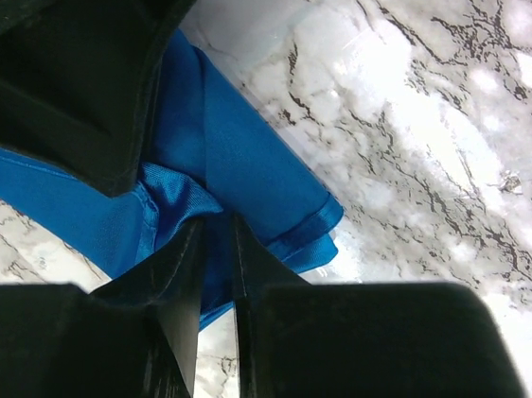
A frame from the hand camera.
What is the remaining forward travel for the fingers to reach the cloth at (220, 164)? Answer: Around 0.5 in
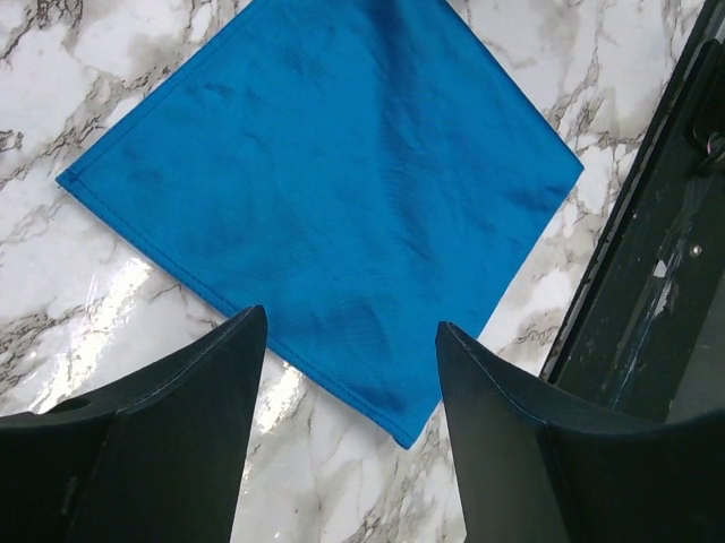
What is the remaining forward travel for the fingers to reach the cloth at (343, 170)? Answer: Around 5.7 in
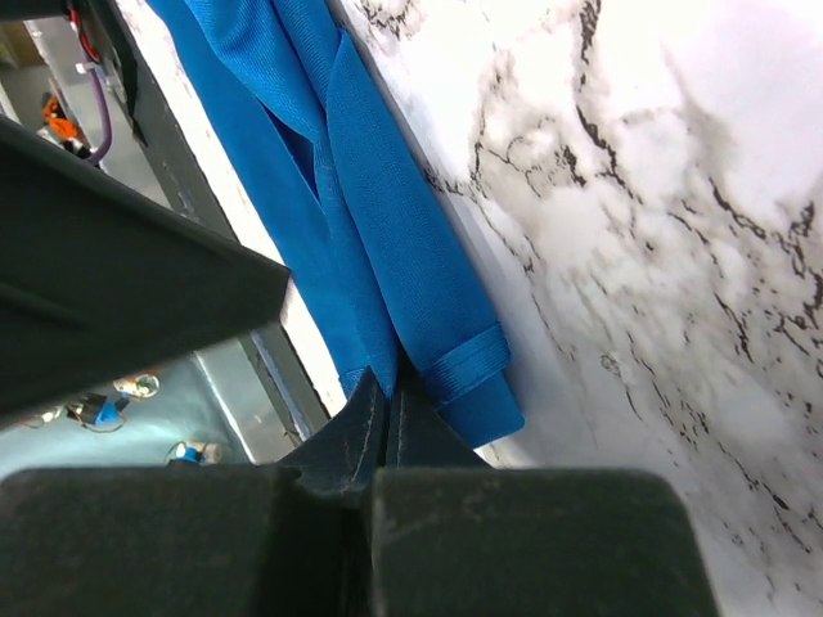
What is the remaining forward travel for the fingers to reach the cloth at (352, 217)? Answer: Around 0.5 in
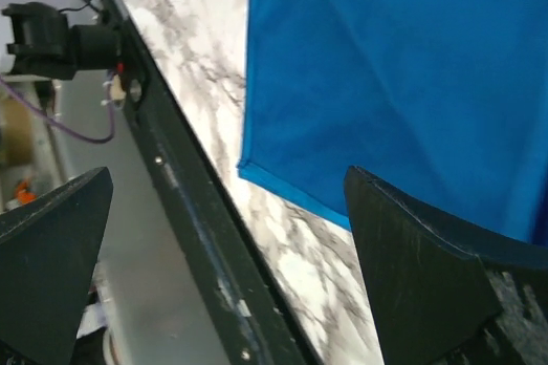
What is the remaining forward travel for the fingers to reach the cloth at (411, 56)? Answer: Around 3.4 in
